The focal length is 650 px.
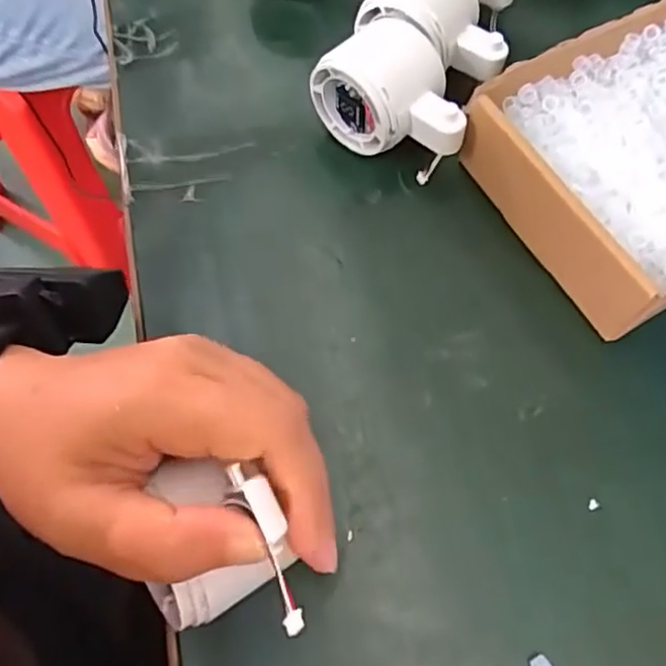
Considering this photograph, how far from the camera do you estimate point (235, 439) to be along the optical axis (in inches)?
8.12

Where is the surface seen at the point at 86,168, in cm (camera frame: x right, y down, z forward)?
(-33.6, -22.7, 86.6)

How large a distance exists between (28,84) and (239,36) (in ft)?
1.305

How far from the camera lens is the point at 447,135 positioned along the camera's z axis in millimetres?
314

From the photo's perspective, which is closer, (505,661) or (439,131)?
(505,661)

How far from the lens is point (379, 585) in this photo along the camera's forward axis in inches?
10.90

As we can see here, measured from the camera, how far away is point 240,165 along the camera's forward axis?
35.1 cm

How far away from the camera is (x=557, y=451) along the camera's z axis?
11.65 inches

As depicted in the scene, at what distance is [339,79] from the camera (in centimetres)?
32.0

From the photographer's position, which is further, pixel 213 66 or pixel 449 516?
pixel 213 66

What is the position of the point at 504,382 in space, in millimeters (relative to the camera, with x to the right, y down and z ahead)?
(81, 22, 309)

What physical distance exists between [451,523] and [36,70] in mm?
646

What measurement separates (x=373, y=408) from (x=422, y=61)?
176 mm

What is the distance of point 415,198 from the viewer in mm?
353

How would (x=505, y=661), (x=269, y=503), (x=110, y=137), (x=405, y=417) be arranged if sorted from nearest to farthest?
(x=269, y=503)
(x=505, y=661)
(x=405, y=417)
(x=110, y=137)

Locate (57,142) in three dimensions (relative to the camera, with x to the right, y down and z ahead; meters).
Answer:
(-0.360, -0.251, 0.826)

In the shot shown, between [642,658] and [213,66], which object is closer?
[642,658]

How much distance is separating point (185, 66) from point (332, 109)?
0.549 ft

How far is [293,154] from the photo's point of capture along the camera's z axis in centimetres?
35.1

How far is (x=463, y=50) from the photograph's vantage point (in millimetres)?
340

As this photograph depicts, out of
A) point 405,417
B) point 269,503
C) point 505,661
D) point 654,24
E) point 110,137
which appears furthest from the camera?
point 110,137

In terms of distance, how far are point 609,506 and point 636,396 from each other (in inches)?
2.12

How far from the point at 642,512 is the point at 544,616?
0.062 m
